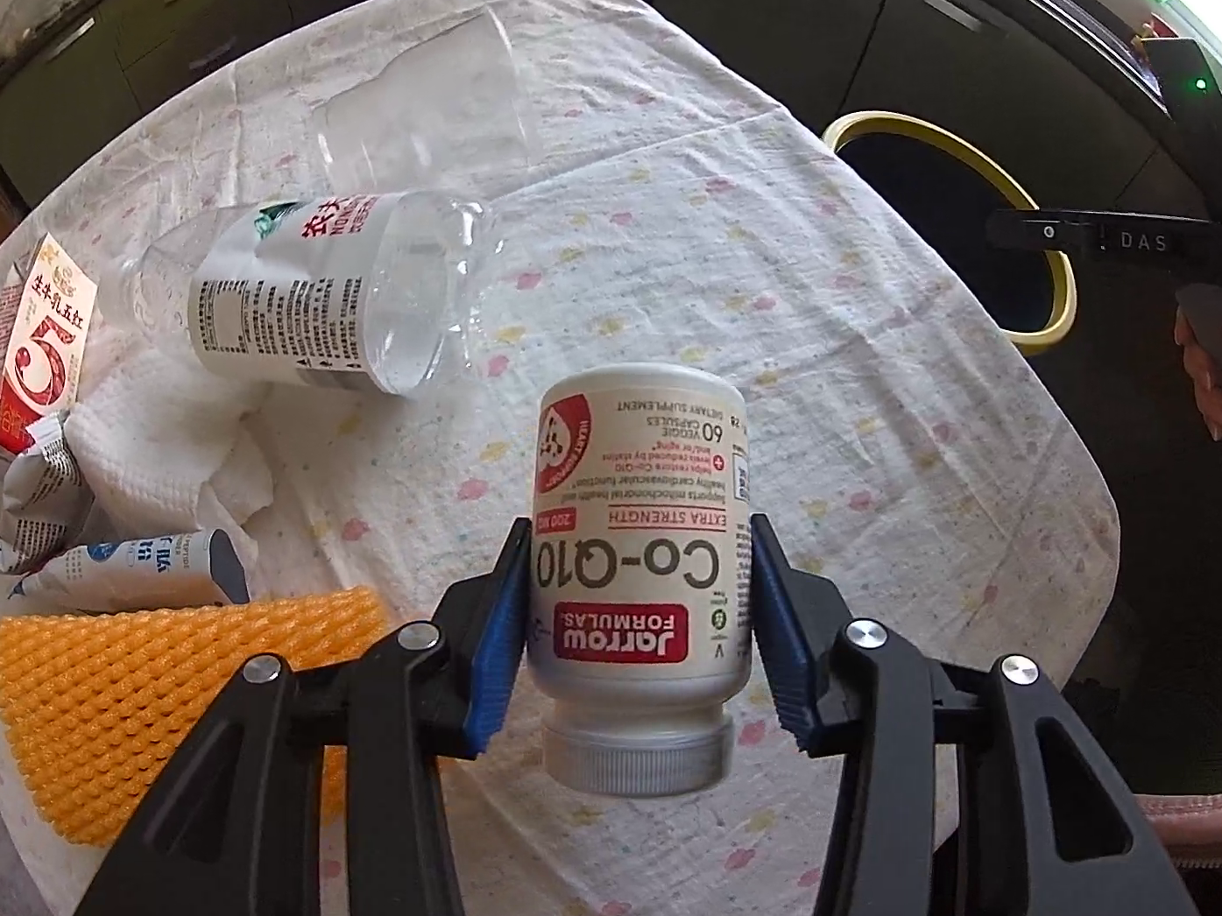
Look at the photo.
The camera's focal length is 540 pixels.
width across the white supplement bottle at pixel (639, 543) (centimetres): 4
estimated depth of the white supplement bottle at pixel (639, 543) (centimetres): 9
